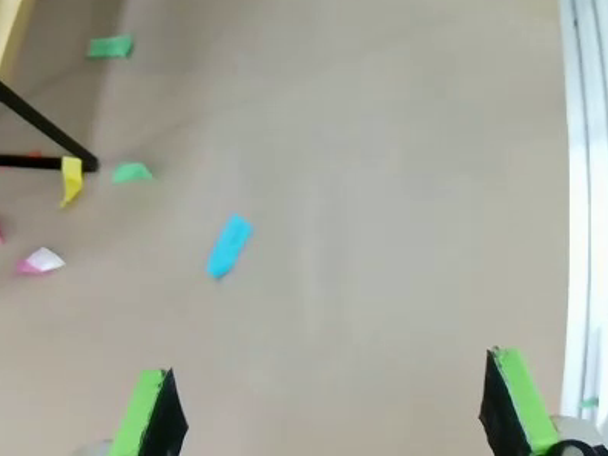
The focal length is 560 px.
Q1. Estimate the distance that separates the spot at (403,436) and the spot at (85,386). Use m.
A1. 0.253 meters

Q2. distance from camera to the spot at (85,386)? Use m.
A2. 0.418 meters

Q3. Which would the camera see as farther away: the spot at (599,217) or the spot at (82,432)?
A3. the spot at (599,217)

Q4. In this picture, how far from the camera is the spot at (403,436)? Use m.
A4. 0.392 meters

Q5. Estimate the true distance between the spot at (599,217) and the spot at (490,241). Use m.
A5. 0.224 meters

Q6. Report the depth value at the spot at (490,241). Use m.
A6. 0.415 meters

